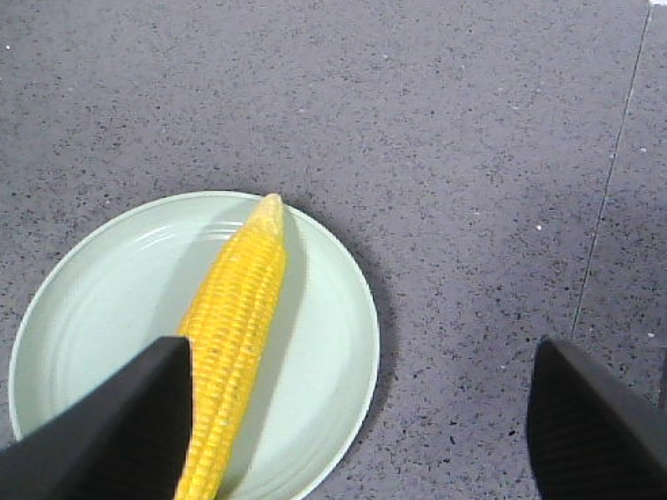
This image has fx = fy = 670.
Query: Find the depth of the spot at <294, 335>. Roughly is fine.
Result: Around 0.39 meters
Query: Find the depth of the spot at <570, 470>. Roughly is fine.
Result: Around 0.10 meters
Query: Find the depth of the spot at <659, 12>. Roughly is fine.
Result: Around 0.53 meters
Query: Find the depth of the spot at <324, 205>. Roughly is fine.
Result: Around 0.44 meters
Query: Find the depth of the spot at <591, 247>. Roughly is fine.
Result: Around 0.43 meters
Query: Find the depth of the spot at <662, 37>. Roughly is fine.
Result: Around 0.51 meters
